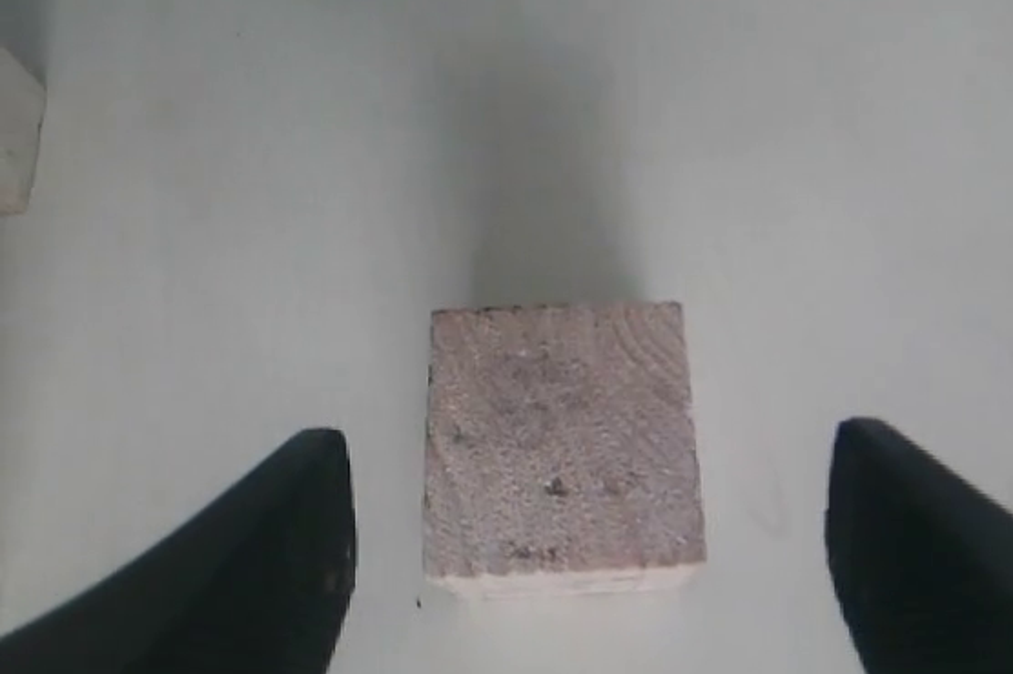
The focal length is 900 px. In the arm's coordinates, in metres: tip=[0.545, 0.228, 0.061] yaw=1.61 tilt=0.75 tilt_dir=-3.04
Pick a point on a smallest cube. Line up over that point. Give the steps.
Smallest cube: pixel (560, 439)
Going straight down, the gripper lands at: (598, 521)
Error right in the image ~ -0.007 m
Error up in the image ~ 0.015 m
Image right, in the arm's axes = (cos(yaw), sin(yaw)) = (cos(1.61), sin(1.61)) = (-0.039, 0.999)
Image up, in the arm's axes = (-sin(yaw), cos(yaw)) = (-0.999, -0.039)
Move = error right * image right + error up * image up = -0.007 * (-0.039, 0.999) + 0.015 * (-0.999, -0.039) = (-0.015, -0.008) m
Target = tip + move = (0.545, 0.228) + (-0.015, -0.008) = (0.530, 0.220) m
Length of the move = sqrt((-0.015)**2 + (-0.008)**2) = 0.017 m
Lined up to begin with (within 0.02 m)? 0.017 < 0.02, so yes
